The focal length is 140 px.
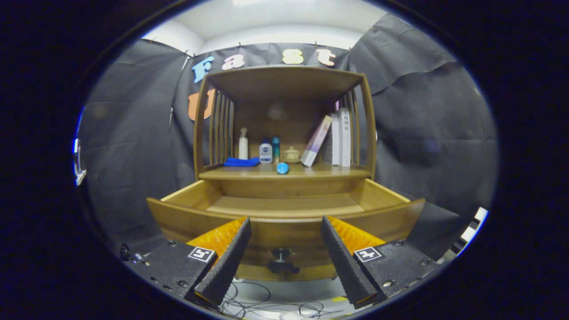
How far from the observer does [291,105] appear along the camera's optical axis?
737 millimetres

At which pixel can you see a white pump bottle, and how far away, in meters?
(243,144), 0.695 meters

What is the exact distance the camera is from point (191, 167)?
1041 millimetres

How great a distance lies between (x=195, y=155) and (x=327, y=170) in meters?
0.45

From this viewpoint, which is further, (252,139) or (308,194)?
(252,139)

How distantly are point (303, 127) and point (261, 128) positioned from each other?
22.8 cm

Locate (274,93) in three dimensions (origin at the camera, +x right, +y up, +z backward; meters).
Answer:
(-0.068, 0.366, -0.593)

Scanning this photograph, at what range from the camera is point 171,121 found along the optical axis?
934 millimetres

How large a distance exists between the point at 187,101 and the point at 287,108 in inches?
39.34

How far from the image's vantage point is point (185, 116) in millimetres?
966

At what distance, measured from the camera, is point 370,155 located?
0.43 m

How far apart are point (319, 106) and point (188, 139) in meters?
1.08

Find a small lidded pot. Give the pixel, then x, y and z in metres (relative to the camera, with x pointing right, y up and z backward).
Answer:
(291,154), at (0.016, 0.038, -0.704)

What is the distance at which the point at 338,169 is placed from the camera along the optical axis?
0.52 metres

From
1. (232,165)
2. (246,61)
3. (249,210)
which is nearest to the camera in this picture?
(249,210)

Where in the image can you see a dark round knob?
(282,264)

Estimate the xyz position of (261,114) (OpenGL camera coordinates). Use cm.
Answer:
(-15.0, 29.3, -73.6)

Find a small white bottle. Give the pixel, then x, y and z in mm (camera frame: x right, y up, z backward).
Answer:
(266, 152), at (-112, 51, -704)

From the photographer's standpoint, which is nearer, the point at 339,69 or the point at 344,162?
the point at 344,162

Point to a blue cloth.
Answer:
(241, 162)

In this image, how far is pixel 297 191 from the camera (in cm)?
52.0

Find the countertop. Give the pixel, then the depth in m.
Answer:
[311,172], 0.479 m

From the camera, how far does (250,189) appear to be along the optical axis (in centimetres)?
51.3
